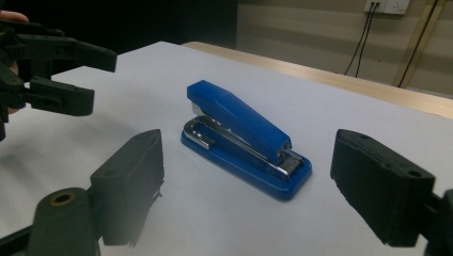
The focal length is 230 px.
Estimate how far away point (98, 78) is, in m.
0.403
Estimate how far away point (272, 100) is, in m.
0.311
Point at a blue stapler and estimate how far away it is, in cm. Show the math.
Position in the image: (229, 134)
Edges: (194, 110), (305, 180)
Span in the image = sqrt((305 - 194)**2 + (180 - 110)**2) = 131 px
True span ~ 12.8 cm
Distance = focal length * true span / span in the image = 230 * 12.8 / 131 = 22.5 cm
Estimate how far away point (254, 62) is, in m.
0.484
